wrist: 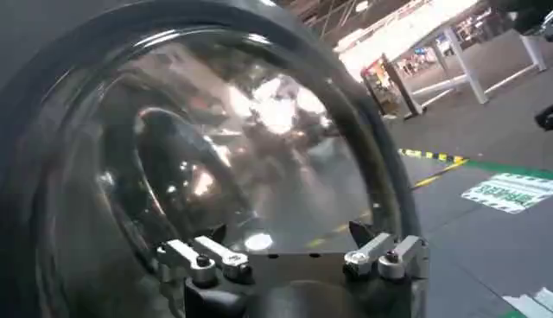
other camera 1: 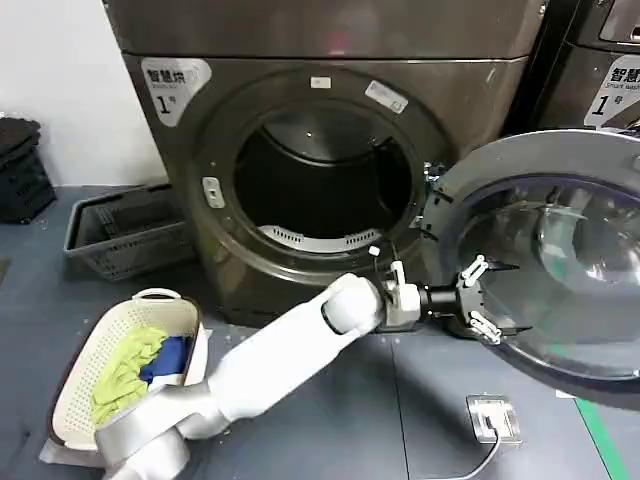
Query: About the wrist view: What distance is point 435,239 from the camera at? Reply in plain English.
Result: Looking through the camera, point 435,239 is about 108.8 cm away.
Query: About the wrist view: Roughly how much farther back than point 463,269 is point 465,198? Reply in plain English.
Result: From the camera, point 465,198 is more distant than point 463,269 by 37.3 cm.
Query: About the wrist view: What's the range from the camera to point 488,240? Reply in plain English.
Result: From the lens, point 488,240 is about 91.6 cm away.
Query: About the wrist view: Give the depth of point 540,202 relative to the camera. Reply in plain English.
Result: Seen from the camera, point 540,202 lies at a depth of 94.3 cm.
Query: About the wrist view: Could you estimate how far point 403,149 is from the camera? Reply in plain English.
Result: As far as I can tell, point 403,149 is 265.1 cm from the camera.
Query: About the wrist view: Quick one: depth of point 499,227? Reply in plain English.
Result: The picture puts point 499,227 at a depth of 94.7 cm.
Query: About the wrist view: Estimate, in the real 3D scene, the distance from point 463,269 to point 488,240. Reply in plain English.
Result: Between point 463,269 and point 488,240, the distance is 14.6 cm.
